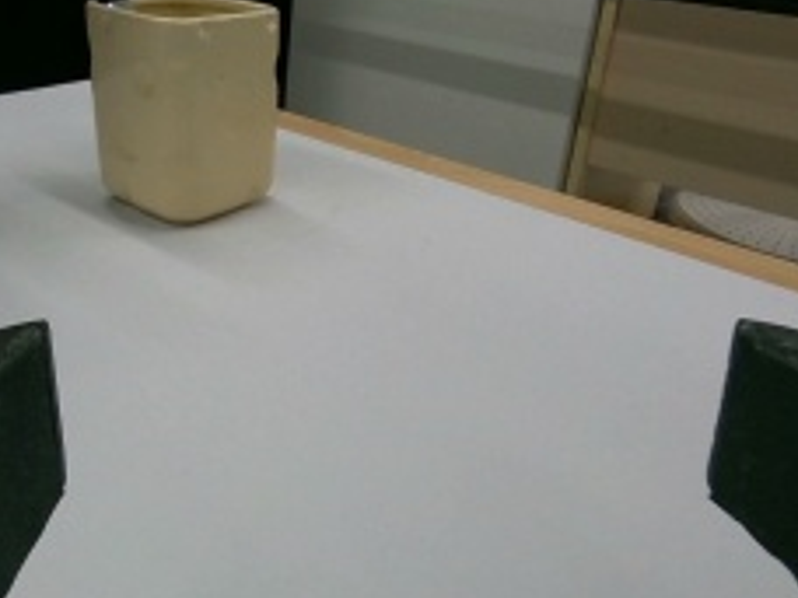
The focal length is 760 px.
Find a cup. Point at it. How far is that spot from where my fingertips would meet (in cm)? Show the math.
Where the fingertips would meet: pixel (380, 365), depth ≈ 11.2 cm
Cup: pixel (183, 47), depth ≈ 36.8 cm
Ahead = object depth − fingertip depth = 36.8 − 11.2 = 25.6 cm
Right of the fingertips ≈ -7.4 cm
Down from the fingertips ≈ -13.6 cm
Total distance = √(ahead² + right² + down²) = √(25.6² + (-7.4)² + (-13.6)²) = 29.9 cm
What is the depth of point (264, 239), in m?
0.413
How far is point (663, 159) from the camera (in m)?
1.442
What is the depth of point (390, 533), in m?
0.230
